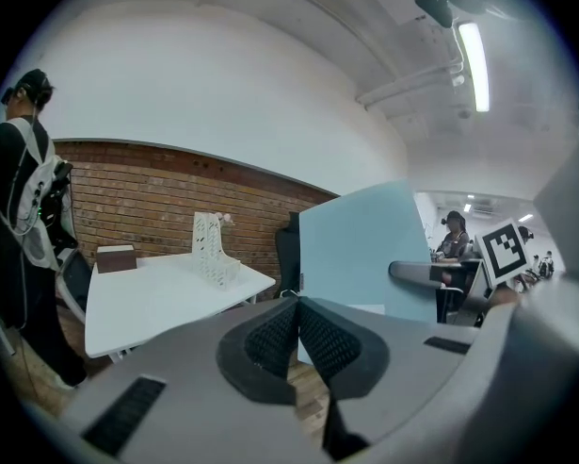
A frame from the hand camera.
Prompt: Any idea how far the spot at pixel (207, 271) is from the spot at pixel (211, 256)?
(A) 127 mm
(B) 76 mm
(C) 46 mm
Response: (B) 76 mm

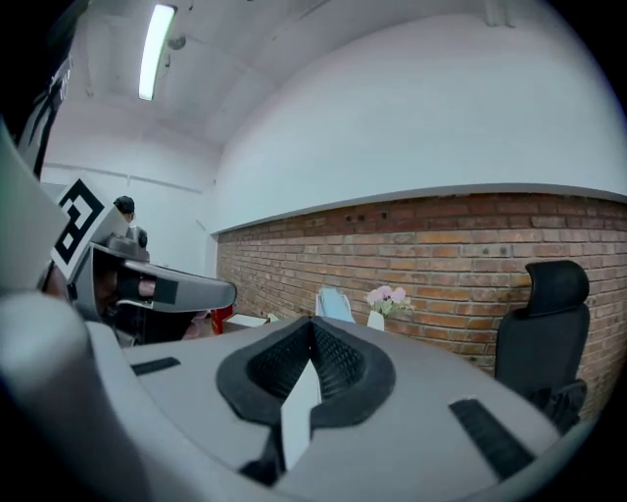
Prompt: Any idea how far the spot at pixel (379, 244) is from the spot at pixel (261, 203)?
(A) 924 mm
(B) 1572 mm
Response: (A) 924 mm

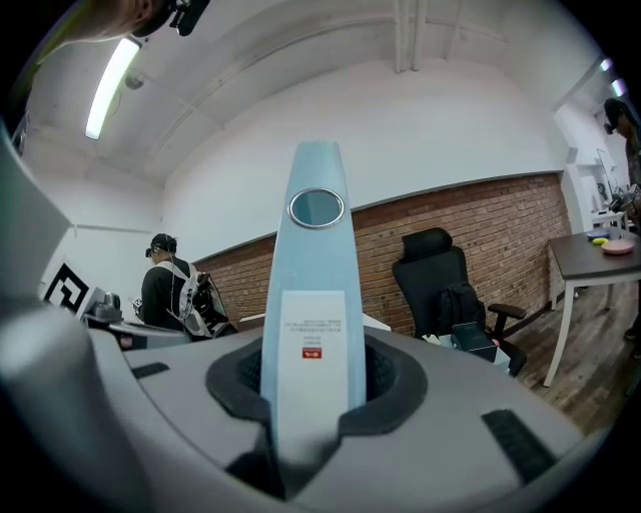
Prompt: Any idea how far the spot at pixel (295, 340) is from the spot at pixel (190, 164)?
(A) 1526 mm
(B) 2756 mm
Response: (B) 2756 mm

